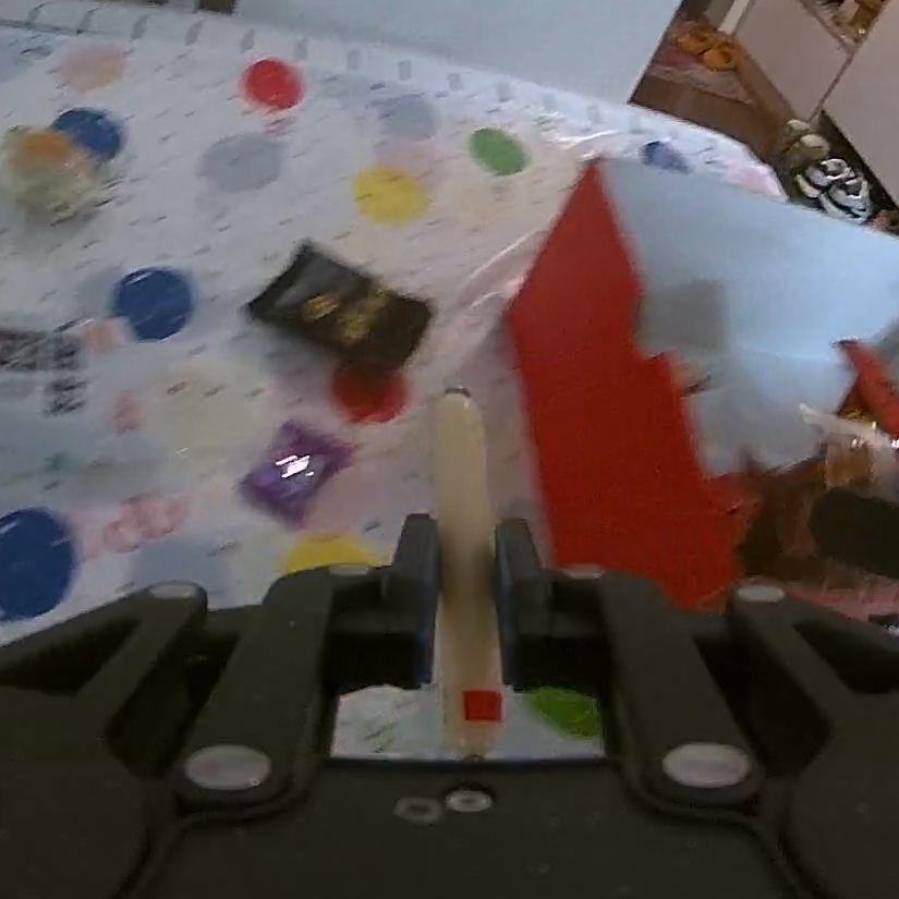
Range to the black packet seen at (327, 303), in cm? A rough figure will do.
36 centimetres.
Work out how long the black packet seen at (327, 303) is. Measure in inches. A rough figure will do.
3 inches.
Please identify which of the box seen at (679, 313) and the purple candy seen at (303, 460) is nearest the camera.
The purple candy.
